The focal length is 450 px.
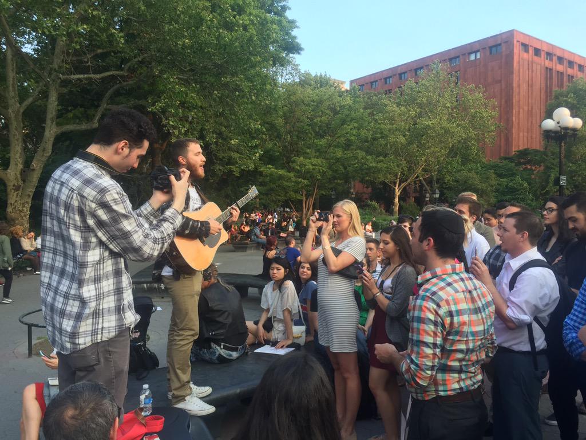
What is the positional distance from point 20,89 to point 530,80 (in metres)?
61.2

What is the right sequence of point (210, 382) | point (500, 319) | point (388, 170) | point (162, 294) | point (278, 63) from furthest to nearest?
point (388, 170)
point (278, 63)
point (162, 294)
point (210, 382)
point (500, 319)

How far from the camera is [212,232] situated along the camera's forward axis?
312 centimetres

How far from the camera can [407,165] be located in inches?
1631

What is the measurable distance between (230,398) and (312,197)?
27989 mm

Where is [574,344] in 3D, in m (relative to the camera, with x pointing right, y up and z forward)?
(1.59, -0.70, 2.52)

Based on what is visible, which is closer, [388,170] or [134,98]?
[134,98]

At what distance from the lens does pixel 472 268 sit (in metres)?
2.83

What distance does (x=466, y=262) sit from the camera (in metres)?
4.16

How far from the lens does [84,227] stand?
2.15 metres

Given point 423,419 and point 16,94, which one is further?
point 16,94

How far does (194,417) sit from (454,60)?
7292 centimetres

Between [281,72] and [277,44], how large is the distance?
11371mm

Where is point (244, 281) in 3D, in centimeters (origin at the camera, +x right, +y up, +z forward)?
(-104, -131, 955)

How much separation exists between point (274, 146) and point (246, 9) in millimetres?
11972

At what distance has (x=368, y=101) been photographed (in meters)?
45.9

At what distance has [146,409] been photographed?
8.78ft

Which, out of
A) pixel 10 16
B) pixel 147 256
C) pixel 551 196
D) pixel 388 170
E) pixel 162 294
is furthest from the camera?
pixel 388 170

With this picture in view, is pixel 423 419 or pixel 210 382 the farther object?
pixel 210 382

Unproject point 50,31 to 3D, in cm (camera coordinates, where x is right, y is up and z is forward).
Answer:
(-697, 541, 1280)

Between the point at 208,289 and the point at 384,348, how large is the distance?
240 centimetres

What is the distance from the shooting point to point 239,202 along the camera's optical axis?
4332 mm

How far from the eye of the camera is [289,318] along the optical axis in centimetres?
561
